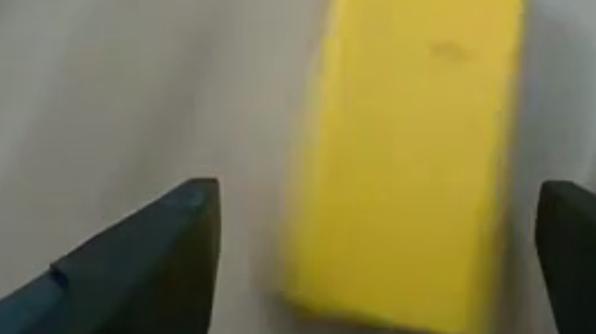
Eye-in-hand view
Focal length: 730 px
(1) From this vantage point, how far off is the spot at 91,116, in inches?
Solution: Estimated at 4.7 in.
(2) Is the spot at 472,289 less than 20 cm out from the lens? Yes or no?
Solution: Yes.
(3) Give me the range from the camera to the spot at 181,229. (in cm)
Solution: Roughly 8.8 cm from the viewpoint.
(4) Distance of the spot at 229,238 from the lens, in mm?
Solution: Close to 117 mm.
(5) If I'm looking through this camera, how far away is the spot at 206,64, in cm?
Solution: Looks like 12.0 cm.
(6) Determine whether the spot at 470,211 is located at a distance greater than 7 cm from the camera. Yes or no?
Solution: Yes.
